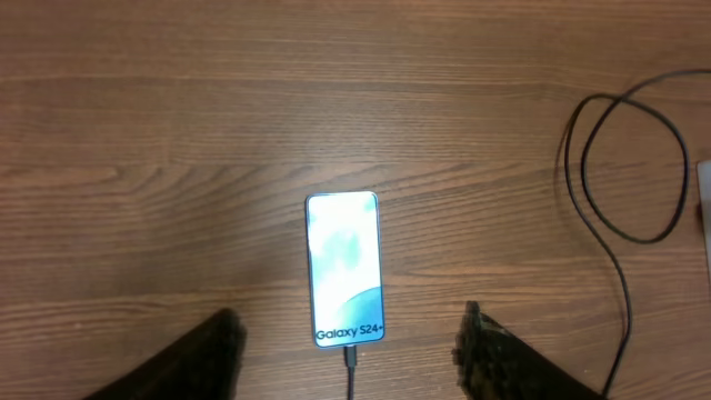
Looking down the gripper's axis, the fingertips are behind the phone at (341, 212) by 10.4 inches.
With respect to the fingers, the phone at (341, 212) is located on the left.
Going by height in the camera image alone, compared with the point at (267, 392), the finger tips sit higher.
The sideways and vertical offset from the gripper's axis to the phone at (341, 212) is 0.6 inches left and 4.2 inches down.
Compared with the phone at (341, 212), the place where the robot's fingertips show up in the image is lower.
